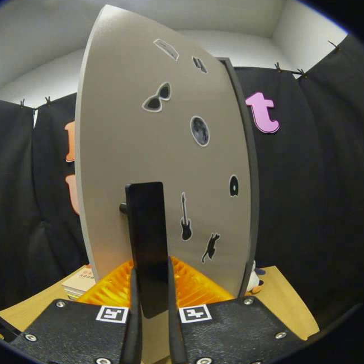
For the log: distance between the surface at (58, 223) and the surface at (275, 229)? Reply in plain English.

It's about 125.9 cm.

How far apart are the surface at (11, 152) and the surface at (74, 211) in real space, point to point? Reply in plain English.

About 63.3 cm apart.

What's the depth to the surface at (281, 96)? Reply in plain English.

80.6 cm.

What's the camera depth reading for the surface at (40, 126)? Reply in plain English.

I'd estimate 96.4 cm.

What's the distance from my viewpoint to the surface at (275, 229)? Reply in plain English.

83.4 cm from the camera.

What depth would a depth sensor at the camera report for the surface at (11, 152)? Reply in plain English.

Its depth is about 77.7 cm.

